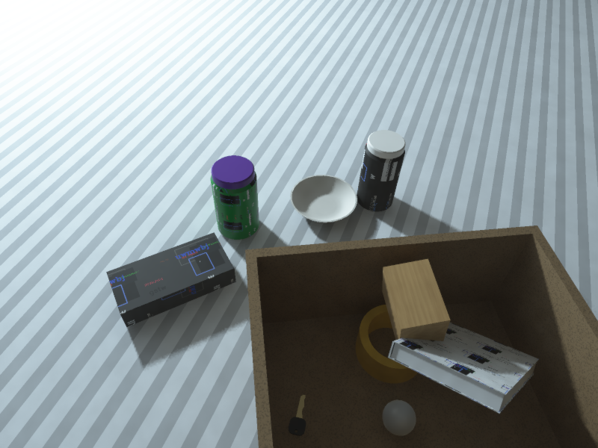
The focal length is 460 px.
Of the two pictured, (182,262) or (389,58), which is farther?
(389,58)

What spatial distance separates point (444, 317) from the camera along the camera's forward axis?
531 mm

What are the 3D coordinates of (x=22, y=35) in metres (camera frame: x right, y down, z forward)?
(-0.778, -0.532, 1.296)

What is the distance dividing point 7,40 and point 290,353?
47.88 inches

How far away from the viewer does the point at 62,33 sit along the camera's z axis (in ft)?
4.293

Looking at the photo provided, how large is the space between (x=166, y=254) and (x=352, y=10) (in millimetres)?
1094

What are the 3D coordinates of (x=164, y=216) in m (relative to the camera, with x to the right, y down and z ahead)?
(-0.250, -0.015, 0.853)

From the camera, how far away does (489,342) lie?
0.627 metres

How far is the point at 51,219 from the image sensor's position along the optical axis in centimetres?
83.9

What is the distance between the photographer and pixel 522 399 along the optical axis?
0.639 metres

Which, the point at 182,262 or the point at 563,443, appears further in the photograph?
the point at 182,262

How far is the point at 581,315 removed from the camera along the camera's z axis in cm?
54.1

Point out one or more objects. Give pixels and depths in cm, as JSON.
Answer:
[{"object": "ball", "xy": [398, 417], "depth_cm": 57.8}, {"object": "bowl", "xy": [324, 198], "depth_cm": 89.1}, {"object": "jar", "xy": [380, 169], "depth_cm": 79.2}, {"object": "block", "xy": [415, 302], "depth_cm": 54.7}]

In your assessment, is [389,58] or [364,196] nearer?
[364,196]

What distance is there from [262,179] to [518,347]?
1.776 feet

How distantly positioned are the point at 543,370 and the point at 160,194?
2.310ft

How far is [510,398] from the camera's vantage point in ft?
1.658

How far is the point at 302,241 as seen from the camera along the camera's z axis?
32.36 inches
